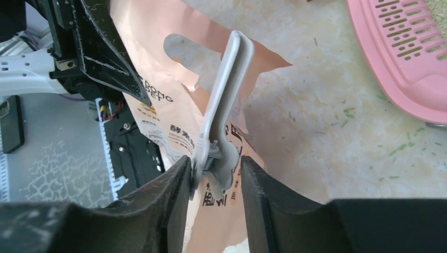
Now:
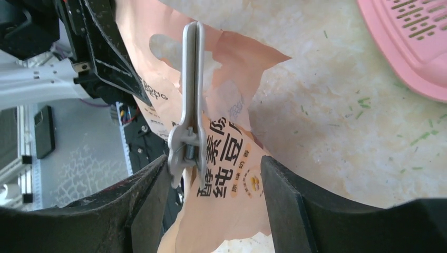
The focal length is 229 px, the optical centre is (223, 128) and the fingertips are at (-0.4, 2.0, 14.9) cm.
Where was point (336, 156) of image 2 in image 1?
[321, 163]
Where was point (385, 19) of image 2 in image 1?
[376, 35]
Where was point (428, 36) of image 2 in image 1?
[414, 56]
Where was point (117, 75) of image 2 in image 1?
[109, 73]
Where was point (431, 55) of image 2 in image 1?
[417, 76]
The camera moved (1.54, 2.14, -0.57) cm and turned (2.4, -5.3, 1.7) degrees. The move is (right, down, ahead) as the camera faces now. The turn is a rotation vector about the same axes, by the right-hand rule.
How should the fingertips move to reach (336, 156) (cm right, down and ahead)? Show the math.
In image 1: (321, 163)
Lens distortion: small
Corrected for the turn = (321, 163) rotated by (-2.4, 5.3, -1.7) degrees = (349, 171)
Disparity in y = 171 - 156 = 15 px
Pixels from centre = 171 - 128 = 43 px
Depth = (focal length × move down - pixels from centre × move ahead) / disparity = (229 × 2.14 - 43 × (-0.57)) / 15 = (490.06 - (-24.51)) / 15 = 514.57 / 15 = 34.3 cm
Right of the camera ≈ 17.1 cm
Down from the camera ≈ 4.3 cm
Offset = (right, down, depth) - fingertips = (17.1, 4.3, 34.3) - (-0.4, 2.0, 14.9) = (17.5, 2.3, 19.4) cm
Between the fingers? no
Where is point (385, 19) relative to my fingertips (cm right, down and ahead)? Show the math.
In image 1: (376, 35)
Lens distortion: small
Corrected for the turn = (376, 35) rotated by (-2.4, 5.3, -1.7) degrees = (403, 35)
Disparity in x = 403 - 385 = 18 px
Pixels from centre = 403 - 223 = 180 px
Depth = (focal length × move right - pixels from centre × move ahead) / disparity = (229 × 1.54 - 180 × (-0.57)) / 18 = (352.66 - (-102.6)) / 18 = 455.26 / 18 = 25.3 cm
Right of the camera ≈ 18.2 cm
Down from the camera ≈ -12.2 cm
Offset = (right, down, depth) - fingertips = (18.2, -12.2, 25.3) - (-0.4, 2.0, 14.9) = (18.6, -14.2, 10.4) cm
Between the fingers? no
